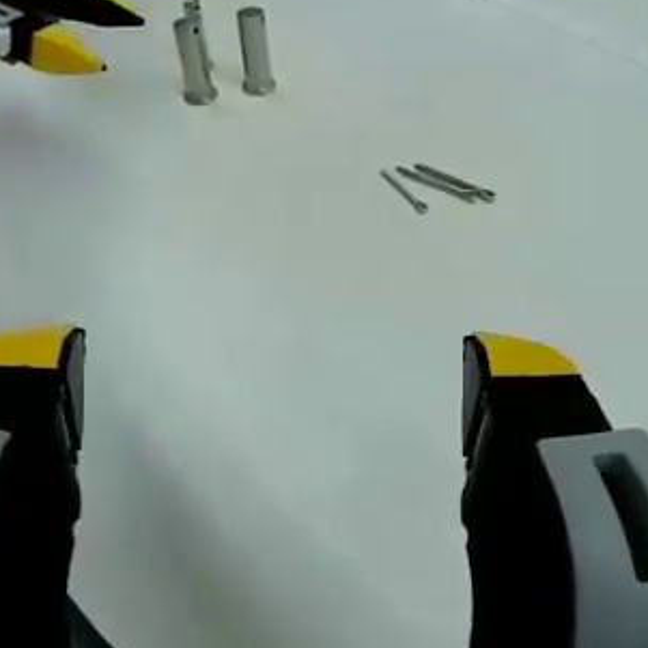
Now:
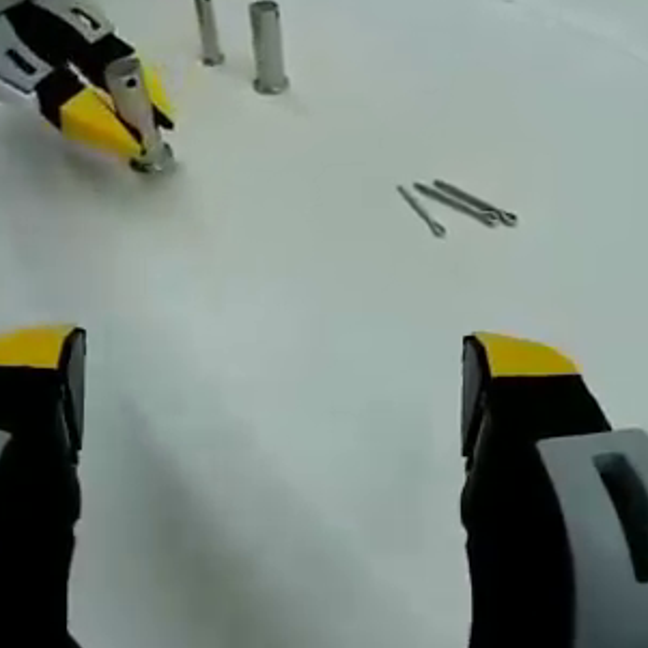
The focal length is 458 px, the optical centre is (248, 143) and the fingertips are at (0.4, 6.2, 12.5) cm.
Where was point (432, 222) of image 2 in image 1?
[415, 201]
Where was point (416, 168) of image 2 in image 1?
[398, 154]
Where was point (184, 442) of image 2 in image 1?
[177, 441]
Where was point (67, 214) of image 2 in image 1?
[64, 212]
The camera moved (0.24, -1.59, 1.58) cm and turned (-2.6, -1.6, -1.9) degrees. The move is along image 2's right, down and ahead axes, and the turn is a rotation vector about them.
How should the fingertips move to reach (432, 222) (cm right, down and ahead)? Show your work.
Match in image 1: (415, 201)
Lens distortion: significant, but it mostly cancels in the depth
With the camera's turn undone = (415, 201) rotated by (2.6, 1.6, 1.9) degrees = (427, 186)
Shift in y = 186 - 222 = -36 px
Pixels from centre = 186 - 143 = 43 px
Depth = (focal length × move down - pixels from centre × move ahead) / shift = (458 × (-1.59) - 43 × 1.58) / (-36) = (-728.22 - 67.94) / (-36) = -796.16 / (-36) = 22.1 cm
Right of the camera ≈ 9.5 cm
Down from the camera ≈ 4.0 cm
From the fingertips = (right, down, depth) - fingertips = (9.5, 4.0, 22.1) - (0.4, 6.2, 12.5) = (9.1, -2.2, 9.6) cm
Between the fingers? no
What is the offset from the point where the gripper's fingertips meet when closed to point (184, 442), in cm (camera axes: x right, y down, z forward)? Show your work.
Match in image 1: (177, 441)
Lens distortion: too large to triangulate
Estimated depth ≈ 15.6 cm
Right of the camera ≈ -2.6 cm
Down from the camera ≈ 12.2 cm
From the fingertips = (right, down, depth) - fingertips = (-2.6, 12.2, 15.6) - (0.4, 6.2, 12.5) = (-3.0, 6.0, 3.1) cm
Between the fingers? no
